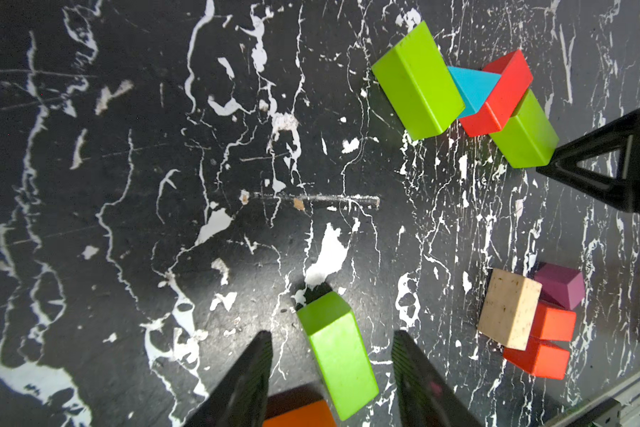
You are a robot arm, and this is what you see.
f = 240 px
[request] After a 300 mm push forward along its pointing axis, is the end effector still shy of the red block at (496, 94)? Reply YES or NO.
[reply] NO.
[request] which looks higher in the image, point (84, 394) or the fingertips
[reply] In the image, the fingertips appear higher than point (84, 394).
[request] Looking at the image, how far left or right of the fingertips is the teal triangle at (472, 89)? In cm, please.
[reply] Roughly 9.7 cm to the right for the teal triangle at (472, 89).
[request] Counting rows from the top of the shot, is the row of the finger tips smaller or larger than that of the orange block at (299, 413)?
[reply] The row number is smaller for the finger tips.
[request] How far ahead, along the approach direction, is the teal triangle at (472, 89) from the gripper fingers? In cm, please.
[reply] About 12.1 cm.
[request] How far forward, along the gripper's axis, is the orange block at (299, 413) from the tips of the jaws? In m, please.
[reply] 0.021 m.
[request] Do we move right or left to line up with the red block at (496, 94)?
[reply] Looks like right.
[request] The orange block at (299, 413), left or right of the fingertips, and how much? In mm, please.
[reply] From here, 22 mm to the left.
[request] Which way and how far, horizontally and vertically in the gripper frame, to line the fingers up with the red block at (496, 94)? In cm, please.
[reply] To center the red block at (496, 94) on the tool axis, the gripper moves 12.0 cm to the right and 8.0 cm up.
